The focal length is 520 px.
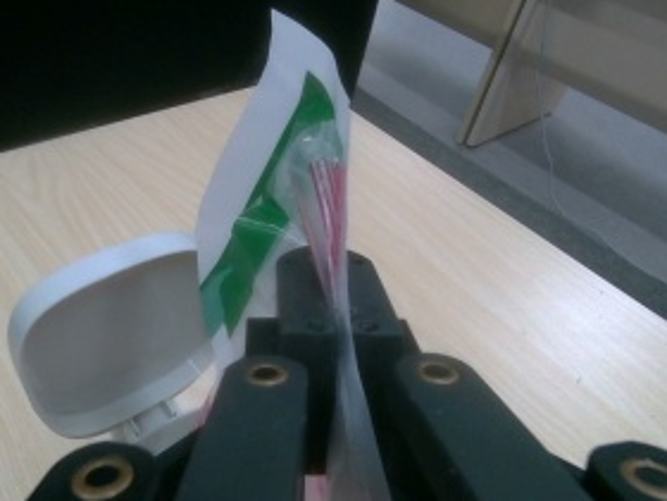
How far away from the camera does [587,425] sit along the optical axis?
0.362 m

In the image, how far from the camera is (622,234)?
5.946 feet

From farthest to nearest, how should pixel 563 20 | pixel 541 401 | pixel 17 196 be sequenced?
pixel 563 20 > pixel 17 196 > pixel 541 401

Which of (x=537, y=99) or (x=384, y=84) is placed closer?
(x=537, y=99)

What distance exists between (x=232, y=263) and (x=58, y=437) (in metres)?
0.218

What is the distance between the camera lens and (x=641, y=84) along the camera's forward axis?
5.149 ft

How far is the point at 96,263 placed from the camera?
14.4 centimetres

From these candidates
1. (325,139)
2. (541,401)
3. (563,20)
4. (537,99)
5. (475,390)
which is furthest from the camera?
(537,99)

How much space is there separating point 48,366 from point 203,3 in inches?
32.16

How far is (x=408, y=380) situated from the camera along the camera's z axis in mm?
69

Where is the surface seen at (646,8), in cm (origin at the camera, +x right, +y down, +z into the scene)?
(81.8, -63.8, 147.2)

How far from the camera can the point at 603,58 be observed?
1.599 m

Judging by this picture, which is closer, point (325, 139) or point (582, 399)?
point (325, 139)

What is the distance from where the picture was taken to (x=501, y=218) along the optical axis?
1.688 feet

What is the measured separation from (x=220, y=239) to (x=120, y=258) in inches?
1.40

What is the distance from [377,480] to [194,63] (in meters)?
0.902

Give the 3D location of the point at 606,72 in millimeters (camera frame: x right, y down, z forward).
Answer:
(788, -518, 1614)

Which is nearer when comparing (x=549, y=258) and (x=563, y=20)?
(x=549, y=258)

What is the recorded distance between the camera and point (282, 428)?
59 millimetres

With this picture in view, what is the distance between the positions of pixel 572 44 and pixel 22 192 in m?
1.665

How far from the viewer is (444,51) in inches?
102.88

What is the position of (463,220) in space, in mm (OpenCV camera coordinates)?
(119, -28, 501)

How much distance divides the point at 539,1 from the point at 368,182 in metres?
1.441
